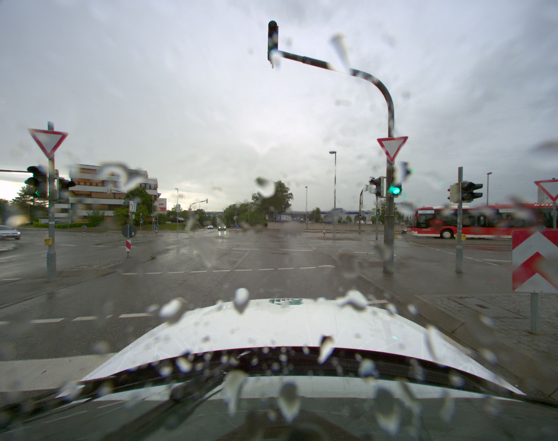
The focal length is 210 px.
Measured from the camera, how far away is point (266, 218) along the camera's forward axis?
47365mm

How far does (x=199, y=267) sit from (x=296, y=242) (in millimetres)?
8920

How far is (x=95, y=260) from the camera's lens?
908cm

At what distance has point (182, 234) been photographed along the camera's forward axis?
38805mm

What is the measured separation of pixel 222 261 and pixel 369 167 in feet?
20.5

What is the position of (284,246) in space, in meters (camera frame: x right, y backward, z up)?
(0.12, -12.56, -1.63)

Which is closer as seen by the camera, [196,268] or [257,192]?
[196,268]

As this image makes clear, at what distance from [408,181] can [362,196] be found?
2593 centimetres

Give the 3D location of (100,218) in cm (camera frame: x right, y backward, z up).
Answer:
(-4474, -5112, 28)

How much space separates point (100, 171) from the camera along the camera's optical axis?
55.8 meters

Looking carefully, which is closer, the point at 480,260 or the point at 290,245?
the point at 480,260

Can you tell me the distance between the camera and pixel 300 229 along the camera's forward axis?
40500 millimetres

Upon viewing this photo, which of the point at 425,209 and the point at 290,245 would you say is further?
the point at 425,209

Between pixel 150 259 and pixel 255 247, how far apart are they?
542cm

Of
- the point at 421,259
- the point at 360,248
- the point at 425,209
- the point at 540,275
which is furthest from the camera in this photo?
the point at 425,209

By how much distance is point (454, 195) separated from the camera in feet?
22.0

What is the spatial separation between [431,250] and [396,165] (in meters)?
8.35

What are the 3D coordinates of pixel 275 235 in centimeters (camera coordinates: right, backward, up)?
(-84, -2492, -188)

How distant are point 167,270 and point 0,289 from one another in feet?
11.4

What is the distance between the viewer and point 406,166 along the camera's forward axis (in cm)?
603

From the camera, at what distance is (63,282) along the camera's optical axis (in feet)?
18.0

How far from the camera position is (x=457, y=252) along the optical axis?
289cm

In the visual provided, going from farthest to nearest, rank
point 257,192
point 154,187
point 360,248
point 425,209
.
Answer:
point 154,187 > point 257,192 > point 425,209 > point 360,248
